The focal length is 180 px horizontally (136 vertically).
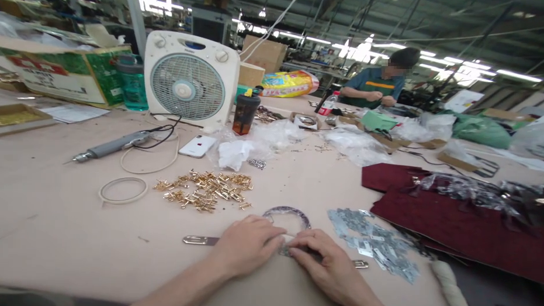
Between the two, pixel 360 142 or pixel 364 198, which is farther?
pixel 360 142

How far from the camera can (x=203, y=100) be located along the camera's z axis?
25.17 inches

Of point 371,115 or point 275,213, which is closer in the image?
point 275,213

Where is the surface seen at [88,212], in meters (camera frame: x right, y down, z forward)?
(-0.348, 0.149, 0.311)

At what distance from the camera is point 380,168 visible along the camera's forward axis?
0.76 m

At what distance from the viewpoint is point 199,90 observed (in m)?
0.61

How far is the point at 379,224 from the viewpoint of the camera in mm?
500

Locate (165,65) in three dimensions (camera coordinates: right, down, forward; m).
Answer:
(-0.348, -0.379, 0.576)

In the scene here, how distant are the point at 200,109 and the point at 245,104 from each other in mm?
171

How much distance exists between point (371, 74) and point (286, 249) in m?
2.06

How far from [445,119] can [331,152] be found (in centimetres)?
122.3

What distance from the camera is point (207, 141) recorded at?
24.02 inches

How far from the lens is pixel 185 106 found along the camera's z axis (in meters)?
0.65

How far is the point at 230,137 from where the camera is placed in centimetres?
65.4

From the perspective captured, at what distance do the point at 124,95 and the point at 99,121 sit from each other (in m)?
0.18

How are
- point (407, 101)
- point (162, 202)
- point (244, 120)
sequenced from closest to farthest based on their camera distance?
point (162, 202) < point (244, 120) < point (407, 101)

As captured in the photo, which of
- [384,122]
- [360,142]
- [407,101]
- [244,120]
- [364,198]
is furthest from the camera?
[407,101]

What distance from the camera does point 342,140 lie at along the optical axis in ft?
2.94

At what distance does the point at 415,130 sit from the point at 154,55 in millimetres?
1344

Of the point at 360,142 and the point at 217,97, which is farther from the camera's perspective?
the point at 360,142

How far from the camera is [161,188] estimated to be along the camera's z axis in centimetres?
40.2

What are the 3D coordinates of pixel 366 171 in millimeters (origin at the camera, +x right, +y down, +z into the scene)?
(359, 94, 737)

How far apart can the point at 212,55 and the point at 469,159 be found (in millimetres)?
1353
